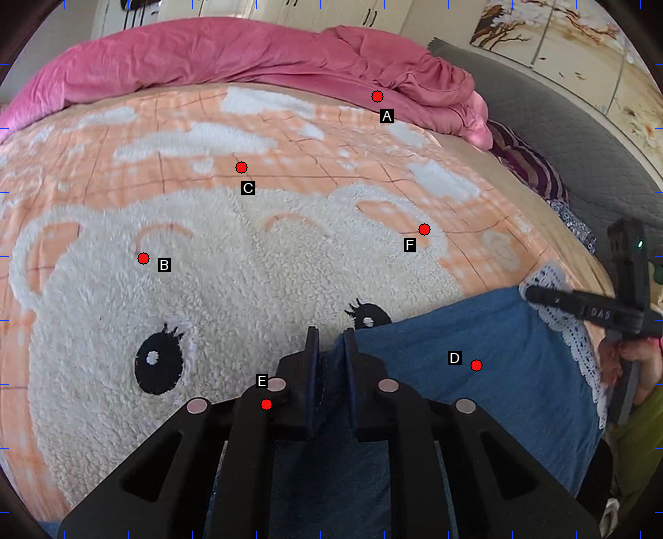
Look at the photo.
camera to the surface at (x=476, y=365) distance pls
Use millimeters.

approximately 129 mm

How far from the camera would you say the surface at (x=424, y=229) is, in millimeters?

approximately 222 mm

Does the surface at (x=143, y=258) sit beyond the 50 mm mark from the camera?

yep

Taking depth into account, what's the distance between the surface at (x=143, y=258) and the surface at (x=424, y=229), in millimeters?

approximately 224 mm

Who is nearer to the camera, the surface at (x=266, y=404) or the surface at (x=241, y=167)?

the surface at (x=266, y=404)

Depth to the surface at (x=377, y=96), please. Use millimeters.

approximately 545 mm

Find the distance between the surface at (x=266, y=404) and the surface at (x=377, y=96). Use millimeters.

approximately 711 mm

